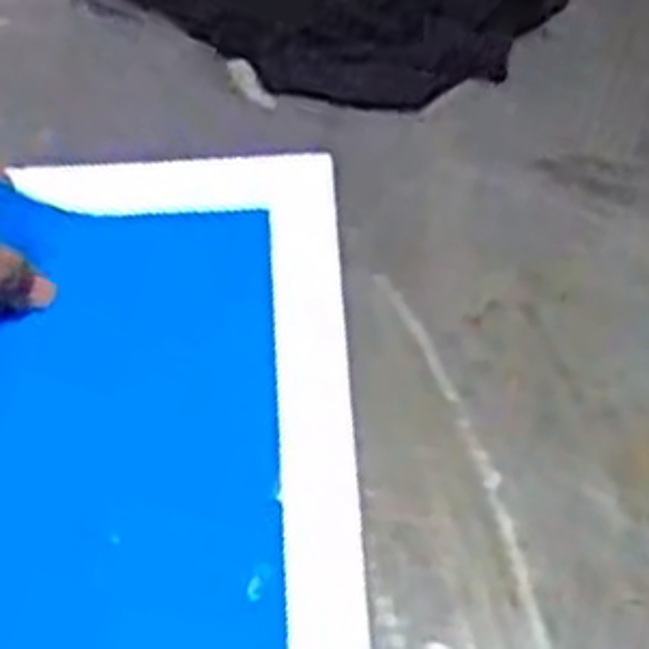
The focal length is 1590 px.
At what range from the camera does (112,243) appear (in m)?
0.71

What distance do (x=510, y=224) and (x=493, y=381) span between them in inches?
3.29

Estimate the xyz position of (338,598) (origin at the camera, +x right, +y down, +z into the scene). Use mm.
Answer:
(5, 103, 592)

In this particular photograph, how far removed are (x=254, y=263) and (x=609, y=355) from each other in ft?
0.52

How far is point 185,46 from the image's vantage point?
0.80m

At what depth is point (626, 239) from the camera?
2.302 feet

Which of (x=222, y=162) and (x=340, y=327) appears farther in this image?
(x=222, y=162)

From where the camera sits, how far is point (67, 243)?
0.71 m

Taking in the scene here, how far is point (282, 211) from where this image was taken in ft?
2.32

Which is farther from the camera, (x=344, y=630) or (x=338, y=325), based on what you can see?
(x=338, y=325)

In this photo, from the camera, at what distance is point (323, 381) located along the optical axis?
634 millimetres

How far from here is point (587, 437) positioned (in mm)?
648

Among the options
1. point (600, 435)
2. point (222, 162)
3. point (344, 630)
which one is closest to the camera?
point (344, 630)

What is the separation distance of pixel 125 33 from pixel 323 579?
326 mm

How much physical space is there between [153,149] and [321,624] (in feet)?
0.82

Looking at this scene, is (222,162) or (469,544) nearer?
(469,544)

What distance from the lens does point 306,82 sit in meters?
0.78

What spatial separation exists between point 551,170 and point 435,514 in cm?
19.5

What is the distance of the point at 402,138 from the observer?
76.8 cm

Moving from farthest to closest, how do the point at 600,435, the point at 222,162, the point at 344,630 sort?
1. the point at 222,162
2. the point at 600,435
3. the point at 344,630

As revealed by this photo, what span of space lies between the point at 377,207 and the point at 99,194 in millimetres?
127

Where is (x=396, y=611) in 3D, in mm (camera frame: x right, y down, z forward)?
(27, 108, 596)

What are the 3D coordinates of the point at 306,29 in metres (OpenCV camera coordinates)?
(-0.008, -0.140, 0.781)
